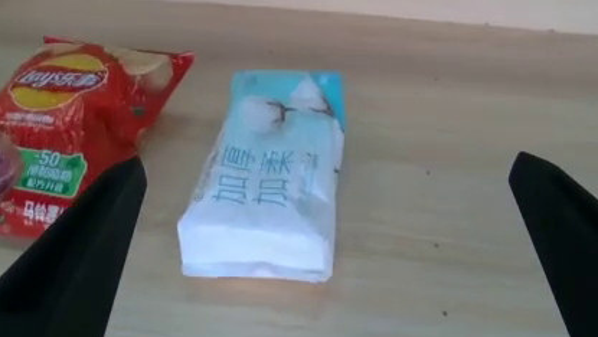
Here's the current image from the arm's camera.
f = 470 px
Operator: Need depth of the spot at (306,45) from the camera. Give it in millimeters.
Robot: I'd say 593 mm.
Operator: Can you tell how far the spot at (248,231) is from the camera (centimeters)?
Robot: Close to 31.4 cm.
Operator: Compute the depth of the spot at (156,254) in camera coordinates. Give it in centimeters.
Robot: Approximately 36.8 cm.
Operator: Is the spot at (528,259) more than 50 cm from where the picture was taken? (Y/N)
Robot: N
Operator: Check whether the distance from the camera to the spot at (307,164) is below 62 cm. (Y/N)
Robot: Y
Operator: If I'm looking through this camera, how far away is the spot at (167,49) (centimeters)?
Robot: Maybe 57.9 cm.
